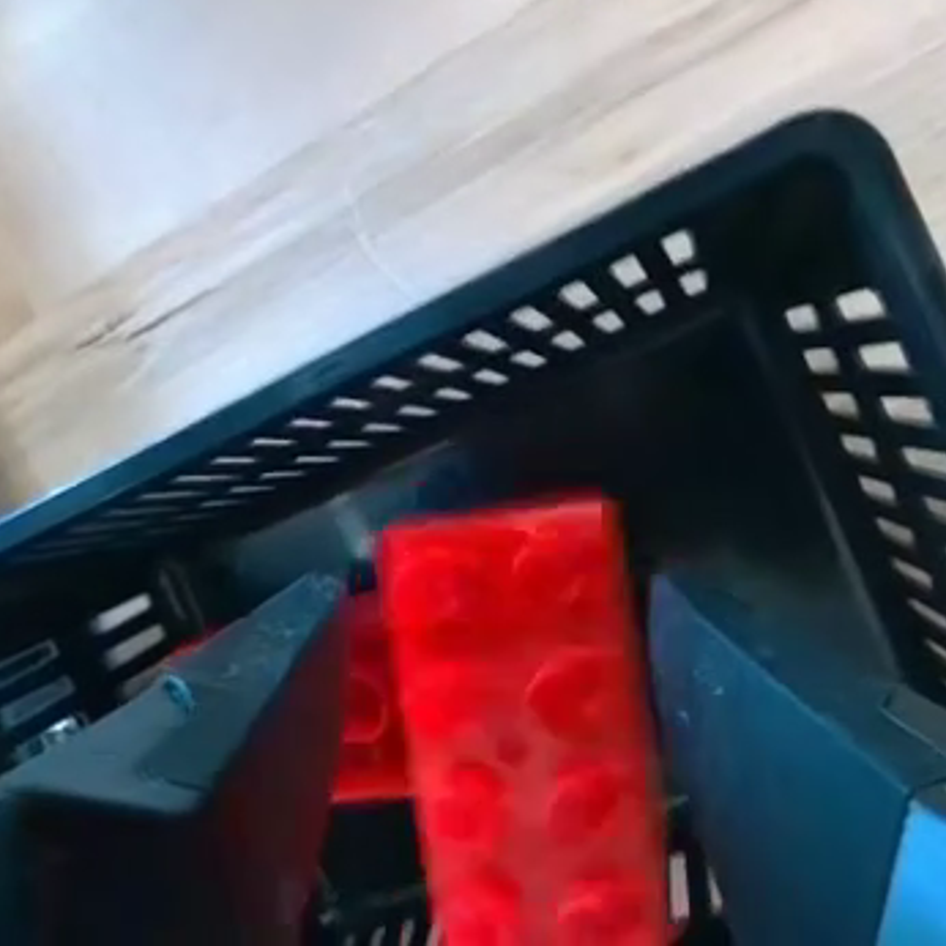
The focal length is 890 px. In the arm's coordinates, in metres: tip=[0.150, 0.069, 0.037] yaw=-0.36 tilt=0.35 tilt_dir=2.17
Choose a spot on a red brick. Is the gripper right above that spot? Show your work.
Red brick: at (507, 687)
Going straight down, the gripper lands at: (520, 606)
Gap right in the picture ≈ -0.001 m
Gap up in the picture ≈ -0.011 m
Picture right, in the arm's axes = (cos(yaw), sin(yaw)) = (cos(-0.36), sin(-0.36)) = (0.936, -0.352)
Picture up, in the arm's axes = (-sin(yaw), cos(yaw)) = (0.352, 0.936)
Move = gap right · picture right + gap up · picture up = -0.001 · (0.936, -0.352) + (-0.011) · (0.352, 0.936) = (-0.005, -0.010) m
Goal = tip + move = (0.150, 0.069) + (-0.005, -0.010) = (0.145, 0.059) m
Length of the move = √((-0.005)² + (-0.010)²) = 0.011 m
Lined up (within 0.02 m)? 0.011 < 0.02, so yes
